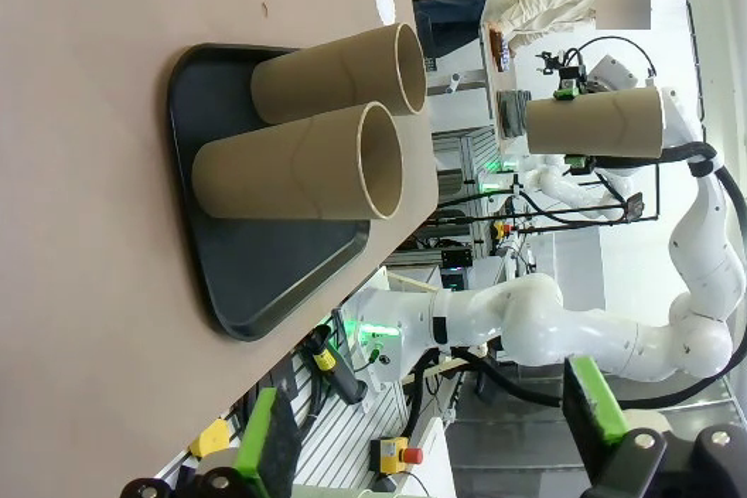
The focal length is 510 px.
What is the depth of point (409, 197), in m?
0.930
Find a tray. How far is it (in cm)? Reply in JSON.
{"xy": [258, 268], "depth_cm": 47.9}
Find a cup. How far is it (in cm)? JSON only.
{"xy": [374, 65], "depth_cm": 42.4}
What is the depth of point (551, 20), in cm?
226.4
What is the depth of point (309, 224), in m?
0.590
